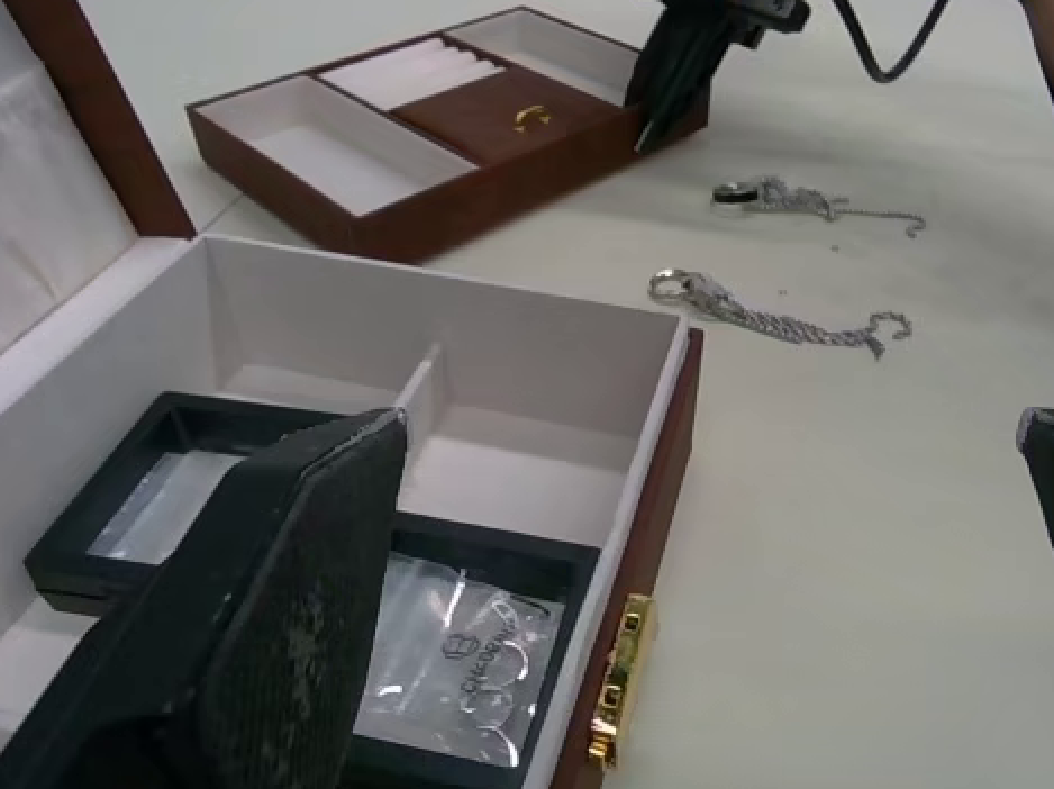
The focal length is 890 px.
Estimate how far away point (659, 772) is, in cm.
21.2
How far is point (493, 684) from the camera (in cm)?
21.3
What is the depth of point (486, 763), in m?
0.20
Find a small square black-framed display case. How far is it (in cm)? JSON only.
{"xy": [82, 578], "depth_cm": 22.5}
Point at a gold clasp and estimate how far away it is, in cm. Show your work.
Location: (641, 612)
Opposite edges: (597, 765), (646, 597)
Apparent size = sqrt((646 - 597)^2 + (765 - 597)^2) = 175 px
Real size: about 3.6 cm
Depth = focal length * real size / apparent size = 890 * 3.6 / 175 = 18.3 cm
